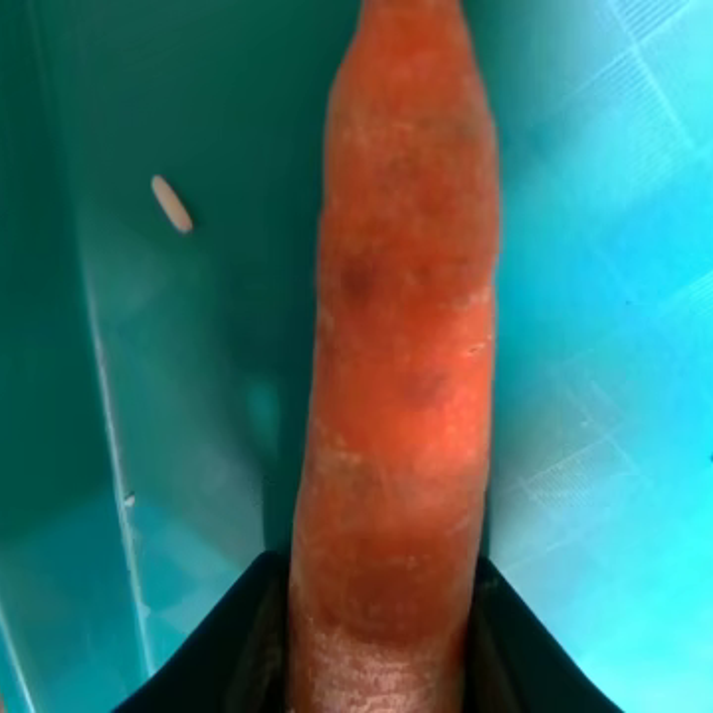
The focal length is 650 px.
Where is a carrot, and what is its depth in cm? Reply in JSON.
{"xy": [387, 525], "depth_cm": 7.0}
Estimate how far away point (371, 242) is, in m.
0.063
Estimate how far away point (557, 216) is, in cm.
7.2
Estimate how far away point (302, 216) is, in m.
0.073
